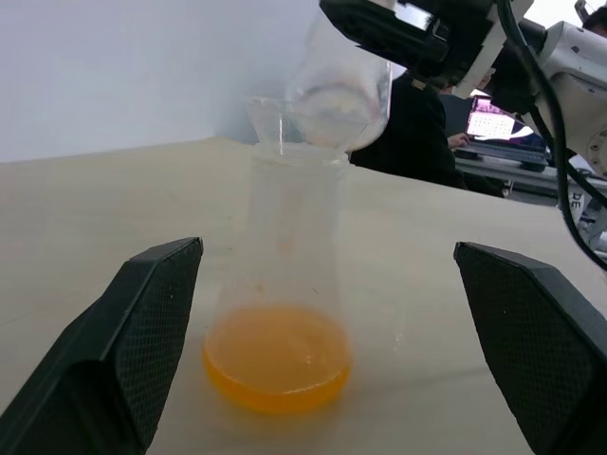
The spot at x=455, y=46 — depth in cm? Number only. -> 19.9
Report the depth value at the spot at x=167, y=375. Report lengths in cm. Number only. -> 7.7
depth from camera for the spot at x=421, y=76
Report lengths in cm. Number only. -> 21.3
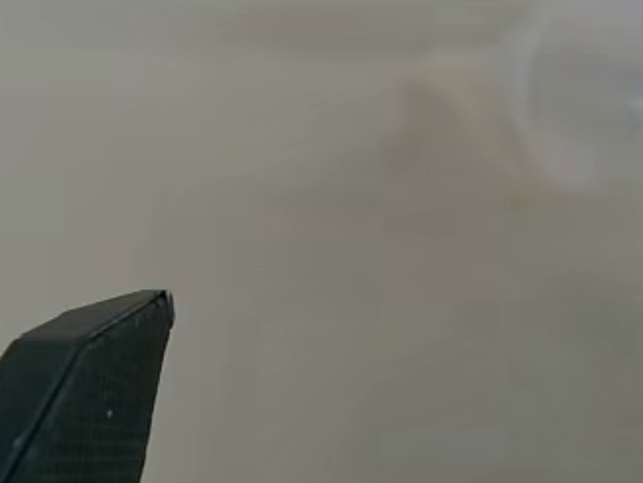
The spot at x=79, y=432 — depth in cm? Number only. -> 7.1
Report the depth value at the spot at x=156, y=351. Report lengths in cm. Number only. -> 9.6
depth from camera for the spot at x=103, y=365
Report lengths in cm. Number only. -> 7.9
